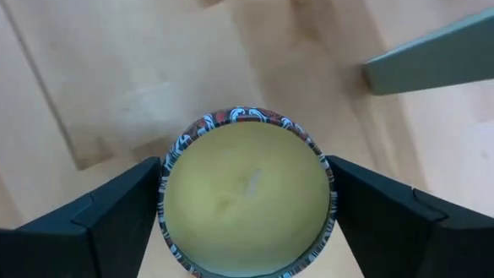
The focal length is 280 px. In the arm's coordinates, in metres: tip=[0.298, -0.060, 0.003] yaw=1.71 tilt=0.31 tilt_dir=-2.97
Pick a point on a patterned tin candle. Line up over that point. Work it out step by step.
Patterned tin candle: pixel (247, 195)
Where the gripper would land: (249, 171)
Offset right in the picture ~ -0.002 m
Offset up in the picture ~ -0.006 m
Picture right, in the arm's axes = (cos(yaw), sin(yaw)) = (cos(1.71), sin(1.71)) = (-0.139, 0.990)
Picture up, in the arm's axes = (-sin(yaw), cos(yaw)) = (-0.990, -0.139)
Move = offset right * picture right + offset up * picture up = -0.002 * (-0.139, 0.990) + (-0.006) * (-0.990, -0.139) = (0.006, -0.001) m
New position = tip + move = (0.298, -0.060) + (0.006, -0.001) = (0.304, -0.061) m
Distance to move = sqrt(0.006**2 + (-0.001)**2) = 0.006 m
Lined up already (within 0.02 m)? 0.006 < 0.02, so yes
